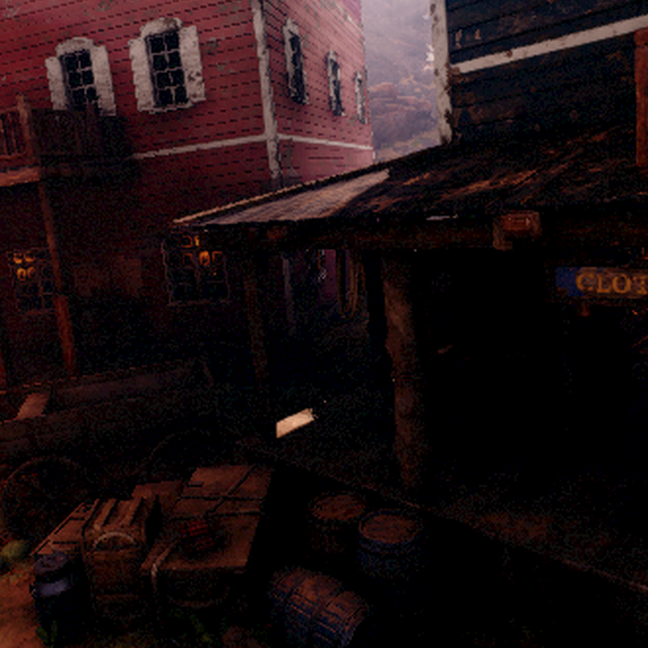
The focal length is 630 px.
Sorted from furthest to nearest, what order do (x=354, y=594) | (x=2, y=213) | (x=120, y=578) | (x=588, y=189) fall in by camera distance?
1. (x=2, y=213)
2. (x=120, y=578)
3. (x=354, y=594)
4. (x=588, y=189)

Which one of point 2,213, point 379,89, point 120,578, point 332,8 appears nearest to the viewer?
point 120,578

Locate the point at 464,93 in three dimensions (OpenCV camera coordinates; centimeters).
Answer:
(147, -248, 681)

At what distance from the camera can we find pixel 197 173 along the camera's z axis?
12.4m

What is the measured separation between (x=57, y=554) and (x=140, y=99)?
9.25 meters

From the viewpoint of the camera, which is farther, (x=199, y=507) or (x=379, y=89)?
(x=379, y=89)

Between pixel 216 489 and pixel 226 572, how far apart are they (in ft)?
4.91

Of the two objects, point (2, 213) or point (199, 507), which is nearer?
point (199, 507)

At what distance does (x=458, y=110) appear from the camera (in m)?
6.91

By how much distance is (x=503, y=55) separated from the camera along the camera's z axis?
642 centimetres

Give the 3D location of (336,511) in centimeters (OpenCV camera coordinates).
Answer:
(10, 180, 616)

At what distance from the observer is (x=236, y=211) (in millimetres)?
6973

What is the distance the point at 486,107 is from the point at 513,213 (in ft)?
9.47

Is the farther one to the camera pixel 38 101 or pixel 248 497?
pixel 38 101

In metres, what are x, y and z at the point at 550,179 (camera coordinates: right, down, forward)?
(1.59, -1.04, 4.61)

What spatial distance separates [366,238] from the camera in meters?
5.50

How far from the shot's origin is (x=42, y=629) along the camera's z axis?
218 inches

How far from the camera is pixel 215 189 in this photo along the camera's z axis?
1240 centimetres

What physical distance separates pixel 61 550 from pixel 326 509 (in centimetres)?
284

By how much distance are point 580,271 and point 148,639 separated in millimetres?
4841

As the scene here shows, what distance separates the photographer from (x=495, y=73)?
6517 mm

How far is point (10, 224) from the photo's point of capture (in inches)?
538

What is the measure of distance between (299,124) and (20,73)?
6081 millimetres
